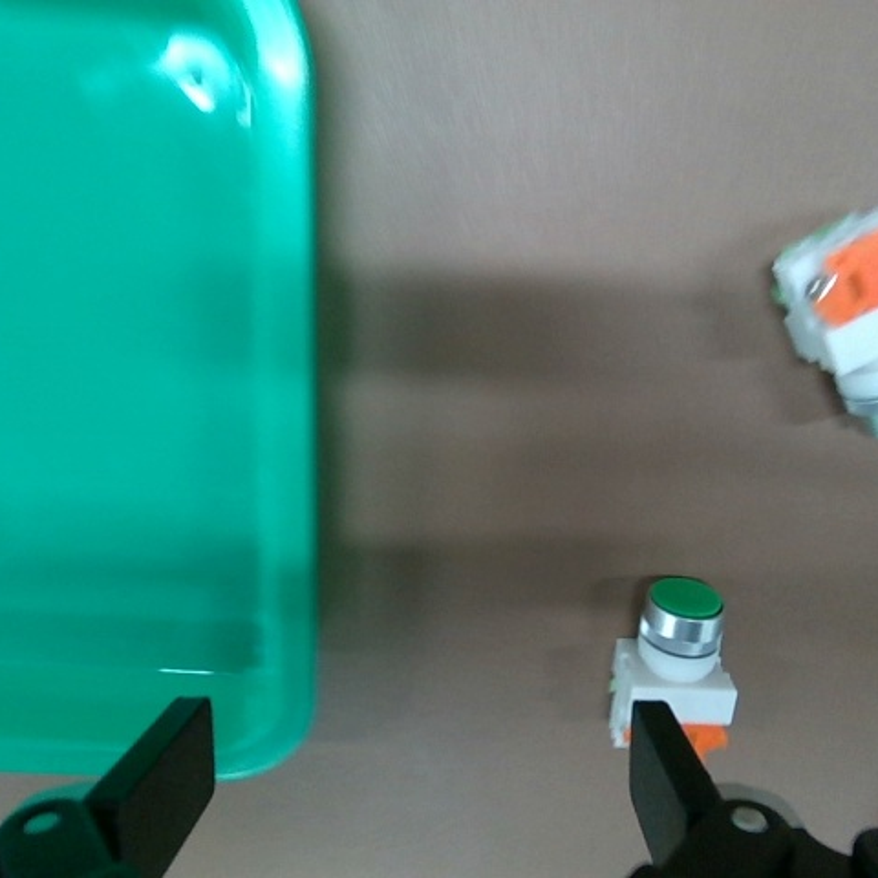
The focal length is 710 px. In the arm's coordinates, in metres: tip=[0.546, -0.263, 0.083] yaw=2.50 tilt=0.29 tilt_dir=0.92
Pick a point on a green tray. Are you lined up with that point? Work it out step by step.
Green tray: pixel (94, 169)
Spot straight below the gripper: (438, 532)
Gap right in the picture ≈ -0.098 m
Gap up in the picture ≈ 0.121 m
Picture right, in the arm's axes = (cos(yaw), sin(yaw)) = (cos(2.50), sin(2.50)) = (-0.801, 0.598)
Picture up, in the arm's axes = (-sin(yaw), cos(yaw)) = (-0.598, -0.801)
Move = gap right · picture right + gap up · picture up = -0.098 · (-0.801, 0.598) + 0.121 · (-0.598, -0.801) = (0.006, -0.156) m
New position = tip + move = (0.546, -0.263) + (0.006, -0.156) = (0.552, -0.419) m
Length of the move = √(0.006² + (-0.156)²) = 0.156 m
Lined up (within 0.02 m)? 0.156 ≥ 0.02, so no
